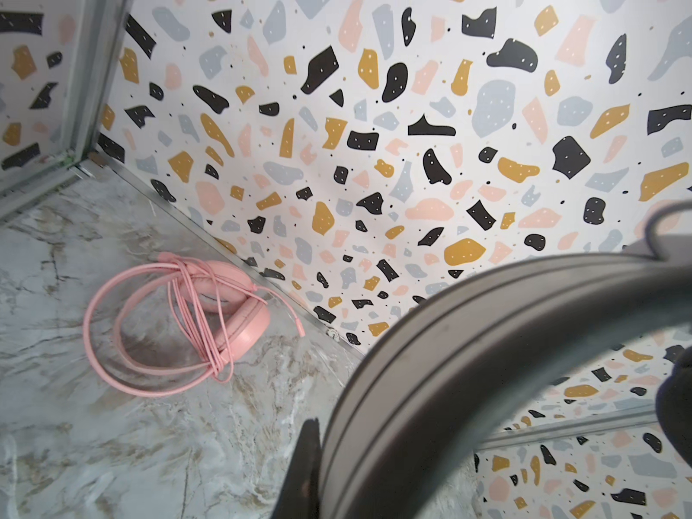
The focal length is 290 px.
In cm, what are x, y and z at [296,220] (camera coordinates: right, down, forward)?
(-9.1, -6.4, 52.8)

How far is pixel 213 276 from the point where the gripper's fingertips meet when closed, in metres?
0.362

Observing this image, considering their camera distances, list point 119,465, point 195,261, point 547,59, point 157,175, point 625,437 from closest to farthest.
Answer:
point 119,465, point 547,59, point 195,261, point 157,175, point 625,437

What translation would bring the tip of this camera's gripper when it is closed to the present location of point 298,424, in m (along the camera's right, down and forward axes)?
(-0.079, 0.216, 0.406)

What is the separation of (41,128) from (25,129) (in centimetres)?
2.5

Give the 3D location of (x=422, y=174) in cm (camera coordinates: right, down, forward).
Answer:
(11.4, -11.8, 45.1)

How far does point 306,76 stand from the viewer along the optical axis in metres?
0.389

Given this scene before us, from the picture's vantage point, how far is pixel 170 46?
0.385 m

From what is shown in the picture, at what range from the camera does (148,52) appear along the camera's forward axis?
0.393m

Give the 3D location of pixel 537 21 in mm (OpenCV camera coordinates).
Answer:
(205, -238, 336)

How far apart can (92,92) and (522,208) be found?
65.2 cm

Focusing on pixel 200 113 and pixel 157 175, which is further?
pixel 157 175

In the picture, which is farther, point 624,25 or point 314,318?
point 314,318

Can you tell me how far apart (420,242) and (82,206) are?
531mm

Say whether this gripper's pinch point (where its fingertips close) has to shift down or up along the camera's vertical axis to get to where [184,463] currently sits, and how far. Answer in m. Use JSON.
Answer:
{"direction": "down", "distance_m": 0.192}

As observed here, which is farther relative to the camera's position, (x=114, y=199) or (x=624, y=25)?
(x=114, y=199)

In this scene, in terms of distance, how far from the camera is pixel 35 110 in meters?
0.378

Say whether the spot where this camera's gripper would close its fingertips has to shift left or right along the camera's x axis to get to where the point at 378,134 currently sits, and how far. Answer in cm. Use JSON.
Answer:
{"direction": "right", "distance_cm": 4.9}

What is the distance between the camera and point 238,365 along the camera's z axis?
0.470 metres

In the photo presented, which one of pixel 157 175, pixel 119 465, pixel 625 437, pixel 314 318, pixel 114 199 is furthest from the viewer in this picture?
pixel 625 437

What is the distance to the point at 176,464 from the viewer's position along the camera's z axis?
0.351 metres

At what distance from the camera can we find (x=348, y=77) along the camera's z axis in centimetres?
38.5

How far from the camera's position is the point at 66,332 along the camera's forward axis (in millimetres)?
335

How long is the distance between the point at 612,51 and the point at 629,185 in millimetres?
174

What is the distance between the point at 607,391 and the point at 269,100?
0.912 metres

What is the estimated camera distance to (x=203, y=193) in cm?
51.7

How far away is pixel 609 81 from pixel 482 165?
0.147m
